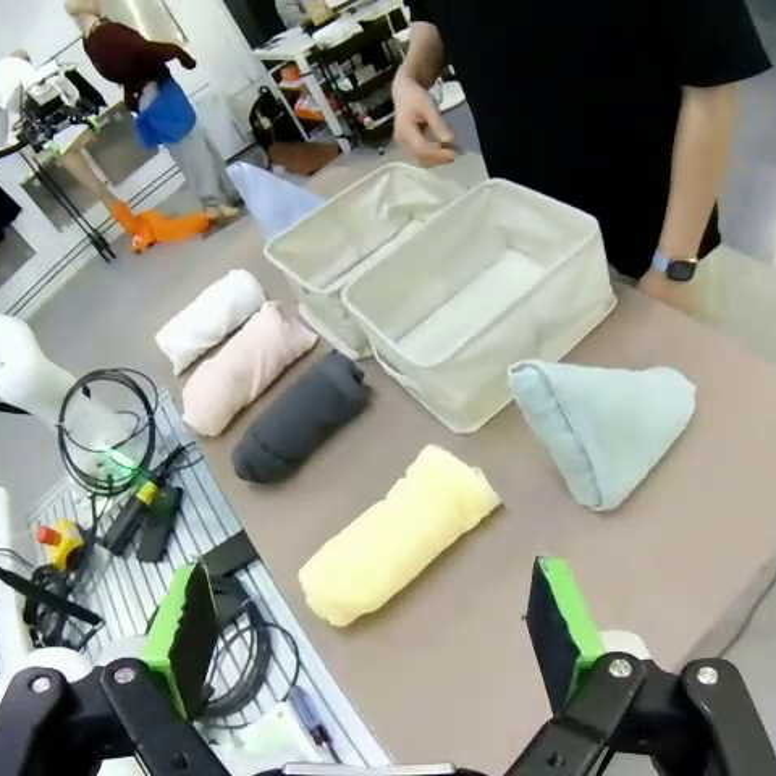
(1) If this photo were rotated 180 degrees, would the teal towel located at [608, 424] end up right of centre?
Solution: no
(2) Cropping away the half of the image without the teal towel located at [608, 424], which half would be kept, right or left?
Solution: right
